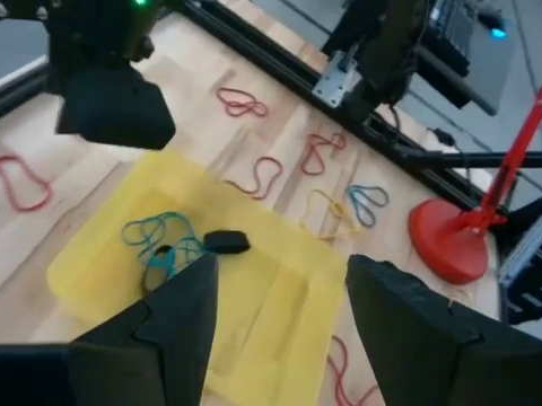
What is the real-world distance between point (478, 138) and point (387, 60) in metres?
2.271

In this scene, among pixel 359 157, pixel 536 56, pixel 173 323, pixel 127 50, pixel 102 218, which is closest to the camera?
pixel 173 323

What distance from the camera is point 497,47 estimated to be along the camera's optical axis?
1089 millimetres

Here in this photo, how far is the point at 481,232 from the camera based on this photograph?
0.581 meters

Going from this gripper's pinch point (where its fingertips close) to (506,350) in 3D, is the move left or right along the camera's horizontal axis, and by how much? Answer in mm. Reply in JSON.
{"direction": "right", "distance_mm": 32}

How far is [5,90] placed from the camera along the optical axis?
1.264 ft

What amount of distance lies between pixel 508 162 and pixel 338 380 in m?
0.402

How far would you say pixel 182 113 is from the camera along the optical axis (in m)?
0.513

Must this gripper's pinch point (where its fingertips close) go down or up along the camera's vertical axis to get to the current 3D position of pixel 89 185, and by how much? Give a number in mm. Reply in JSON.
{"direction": "up", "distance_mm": 40}

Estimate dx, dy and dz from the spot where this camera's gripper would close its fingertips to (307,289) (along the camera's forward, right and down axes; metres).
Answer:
(0.345, 0.041, 0.087)

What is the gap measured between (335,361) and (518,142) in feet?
1.330

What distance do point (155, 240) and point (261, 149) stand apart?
0.737 feet

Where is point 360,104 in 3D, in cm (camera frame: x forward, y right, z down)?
(64.3, 15.4, -17.1)

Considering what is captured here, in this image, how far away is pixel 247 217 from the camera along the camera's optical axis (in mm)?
471

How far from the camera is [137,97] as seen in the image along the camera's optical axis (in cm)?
22.3

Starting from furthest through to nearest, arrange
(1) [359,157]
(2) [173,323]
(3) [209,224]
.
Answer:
(1) [359,157] → (3) [209,224] → (2) [173,323]

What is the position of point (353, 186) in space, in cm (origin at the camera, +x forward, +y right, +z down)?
(60.0, 13.3, -2.6)

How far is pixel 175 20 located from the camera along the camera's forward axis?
61.2 centimetres

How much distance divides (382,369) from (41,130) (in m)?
0.444

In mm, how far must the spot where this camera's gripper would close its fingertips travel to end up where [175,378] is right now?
51

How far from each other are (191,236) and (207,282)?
1.122ft

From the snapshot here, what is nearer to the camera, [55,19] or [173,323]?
[173,323]

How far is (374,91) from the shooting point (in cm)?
61.5

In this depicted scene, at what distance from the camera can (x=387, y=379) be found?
0.083 m

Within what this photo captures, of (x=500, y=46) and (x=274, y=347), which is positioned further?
(x=500, y=46)

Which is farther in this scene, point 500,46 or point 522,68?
point 522,68

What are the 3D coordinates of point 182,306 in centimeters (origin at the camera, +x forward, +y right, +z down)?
(7.0, -1.7, 2.0)
